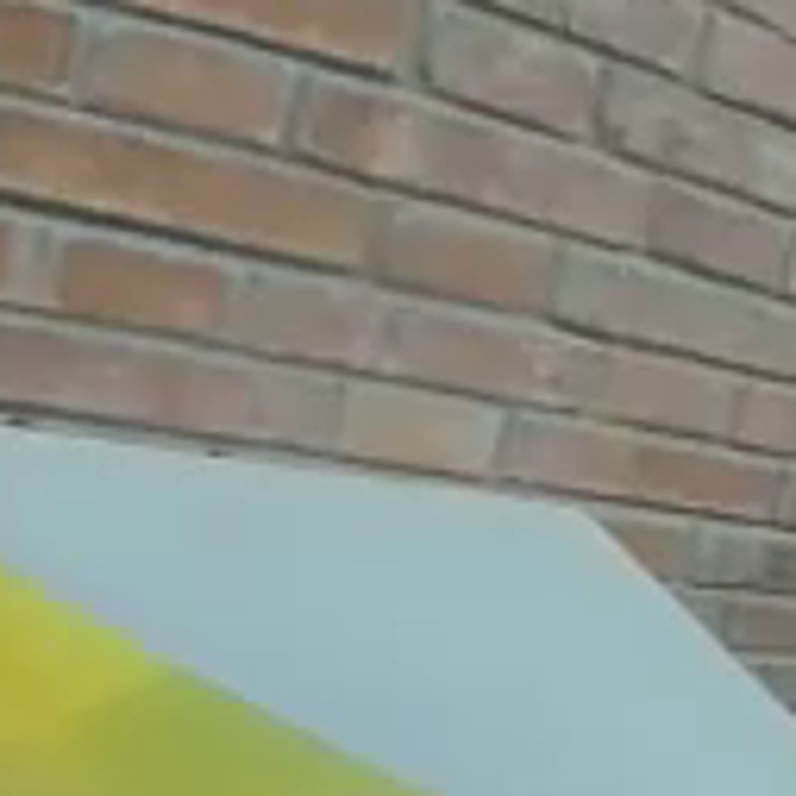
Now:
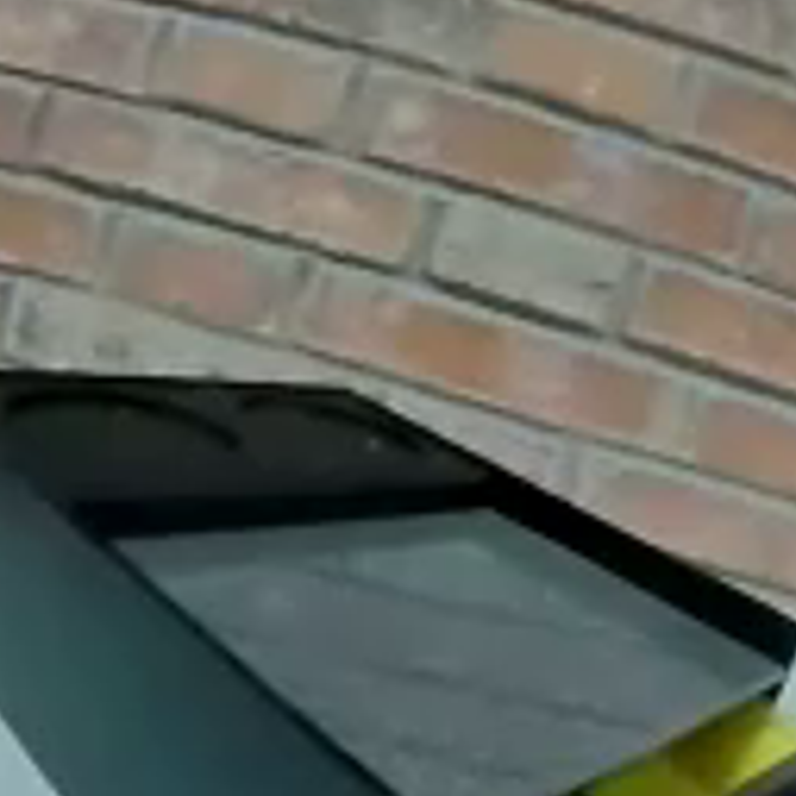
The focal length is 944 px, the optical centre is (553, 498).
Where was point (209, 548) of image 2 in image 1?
out of view
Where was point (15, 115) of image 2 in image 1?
out of view
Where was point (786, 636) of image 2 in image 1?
out of view
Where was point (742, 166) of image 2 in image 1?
out of view
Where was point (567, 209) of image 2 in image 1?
out of view
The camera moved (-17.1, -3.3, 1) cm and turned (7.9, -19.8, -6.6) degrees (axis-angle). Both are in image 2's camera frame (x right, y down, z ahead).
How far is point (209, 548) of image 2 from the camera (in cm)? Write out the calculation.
In image 1: out of view, so can't triangulate
Estimated depth ≈ 27.6 cm
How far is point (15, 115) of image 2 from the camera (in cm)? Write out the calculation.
In image 1: out of view, so can't triangulate
Estimated depth ≈ 50.8 cm
